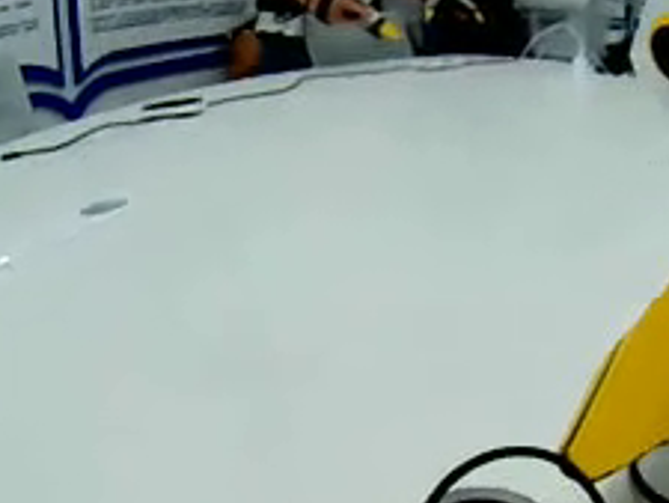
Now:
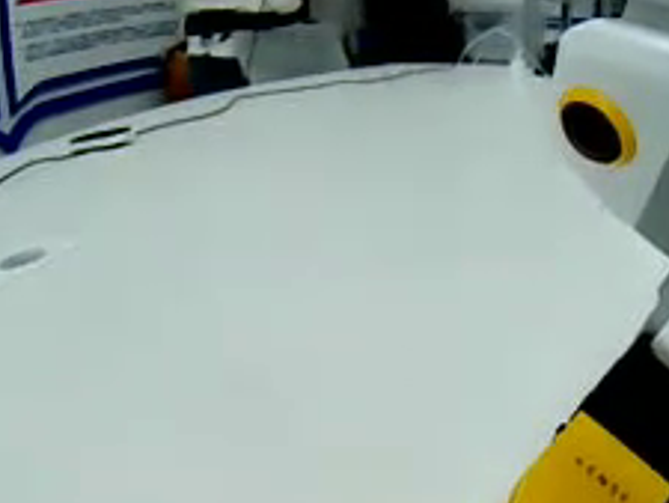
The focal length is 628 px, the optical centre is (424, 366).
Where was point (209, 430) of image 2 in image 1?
[286, 350]
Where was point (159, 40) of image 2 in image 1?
[225, 19]
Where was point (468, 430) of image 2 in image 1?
[519, 363]
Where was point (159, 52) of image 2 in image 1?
[225, 30]
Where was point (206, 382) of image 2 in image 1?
[283, 313]
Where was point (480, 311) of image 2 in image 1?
[534, 271]
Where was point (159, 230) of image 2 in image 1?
[234, 189]
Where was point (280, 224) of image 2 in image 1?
[350, 190]
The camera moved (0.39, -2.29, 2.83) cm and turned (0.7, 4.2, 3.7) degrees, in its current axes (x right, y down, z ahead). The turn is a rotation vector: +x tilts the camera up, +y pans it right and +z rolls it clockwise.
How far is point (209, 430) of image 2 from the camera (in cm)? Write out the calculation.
Same point in image 1: (286, 350)
Lens distortion: too large to triangulate
Depth ≈ 22.6 cm
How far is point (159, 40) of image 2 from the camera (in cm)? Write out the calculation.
Same point in image 1: (225, 19)
Lens distortion: too large to triangulate
Depth ≈ 221.0 cm
